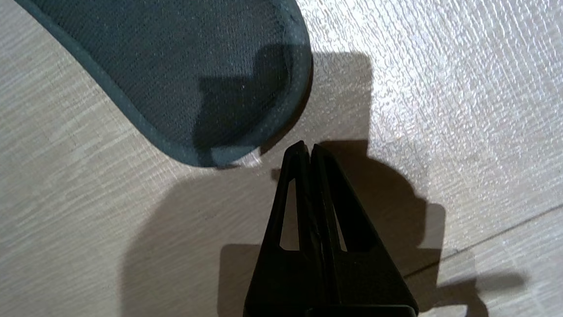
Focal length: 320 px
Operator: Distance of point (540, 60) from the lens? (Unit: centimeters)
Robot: 10.6
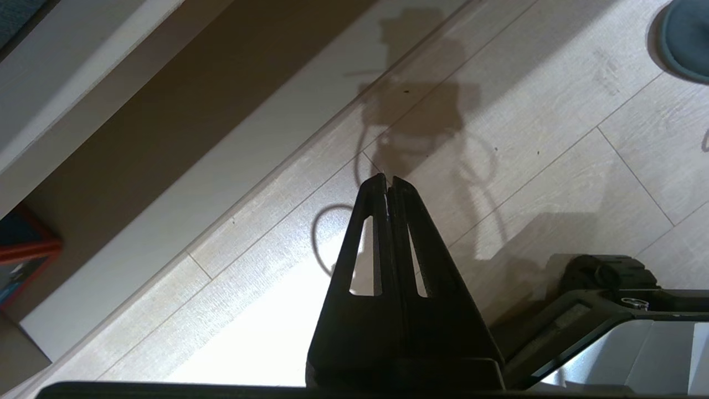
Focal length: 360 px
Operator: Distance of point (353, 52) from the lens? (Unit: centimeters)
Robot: 44.7
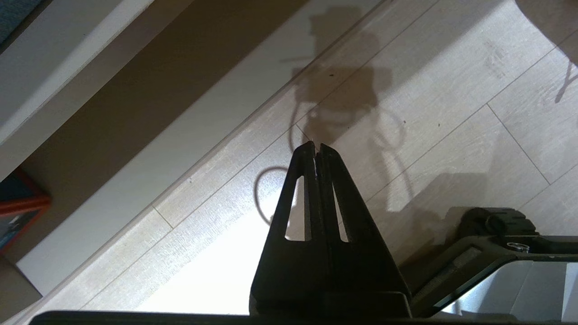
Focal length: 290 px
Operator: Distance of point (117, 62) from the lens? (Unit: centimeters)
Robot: 12.3
